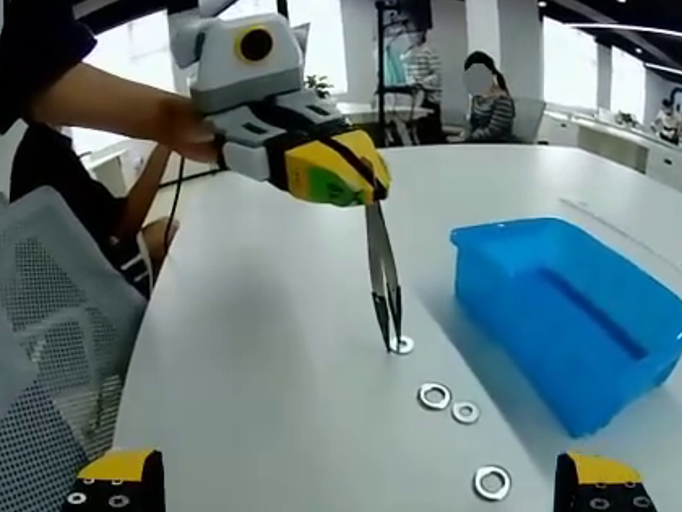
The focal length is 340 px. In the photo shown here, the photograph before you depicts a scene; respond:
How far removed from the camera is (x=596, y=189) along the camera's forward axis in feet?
1.73

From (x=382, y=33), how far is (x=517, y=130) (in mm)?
1127

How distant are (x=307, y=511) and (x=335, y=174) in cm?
15.5

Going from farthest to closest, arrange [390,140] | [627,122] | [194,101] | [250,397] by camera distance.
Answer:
1. [627,122]
2. [390,140]
3. [194,101]
4. [250,397]

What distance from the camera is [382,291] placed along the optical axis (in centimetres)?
18.5

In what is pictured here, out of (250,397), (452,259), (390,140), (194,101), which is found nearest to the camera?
(250,397)

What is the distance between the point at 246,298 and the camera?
28.7 centimetres

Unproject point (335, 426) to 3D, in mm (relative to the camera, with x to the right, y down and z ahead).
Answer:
(-4, 90, 166)

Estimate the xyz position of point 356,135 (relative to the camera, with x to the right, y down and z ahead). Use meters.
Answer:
(0.008, -0.068, 0.185)

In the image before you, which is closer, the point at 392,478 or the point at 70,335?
the point at 392,478

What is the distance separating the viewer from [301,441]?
0.16 m

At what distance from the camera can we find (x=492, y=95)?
188.5cm

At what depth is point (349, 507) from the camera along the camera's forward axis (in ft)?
0.40

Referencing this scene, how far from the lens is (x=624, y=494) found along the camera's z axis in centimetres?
5.1

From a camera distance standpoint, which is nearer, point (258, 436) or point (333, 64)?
point (258, 436)

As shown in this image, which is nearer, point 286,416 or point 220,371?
point 286,416

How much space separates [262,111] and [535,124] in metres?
2.50

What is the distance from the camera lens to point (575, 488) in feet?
0.21

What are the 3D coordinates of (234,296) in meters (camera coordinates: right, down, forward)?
(-0.094, 0.034, 0.290)

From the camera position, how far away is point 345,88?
13.283ft

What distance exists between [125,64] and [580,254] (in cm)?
497.7

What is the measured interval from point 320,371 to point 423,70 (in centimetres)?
220.3

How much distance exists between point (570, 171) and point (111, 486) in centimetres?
86.1
